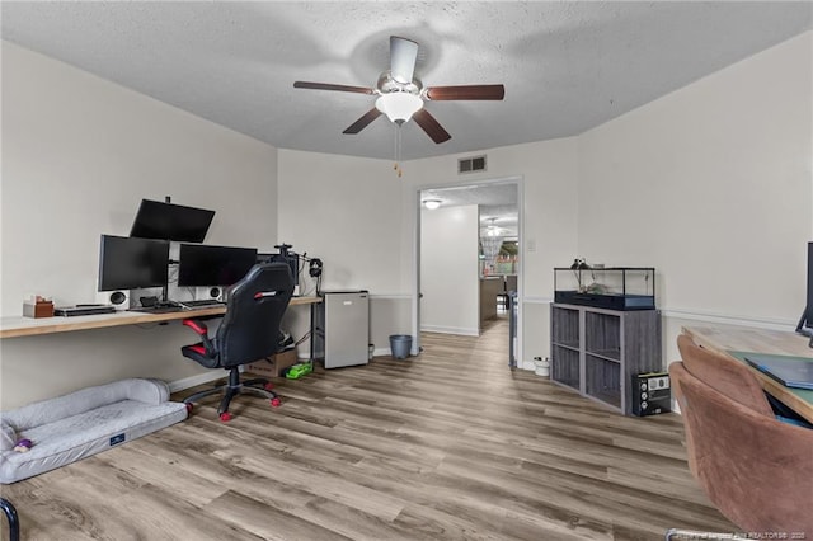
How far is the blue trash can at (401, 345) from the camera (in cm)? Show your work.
Edges: (400, 334), (400, 359)
Real size ≈ 32.3 cm
Size in pixels = 359 - 334 = 25 px
Focal length ≈ 340 px
Depth = focal length · real size / size in pixels = 340 · 32.3 / 25 = 439.3 cm
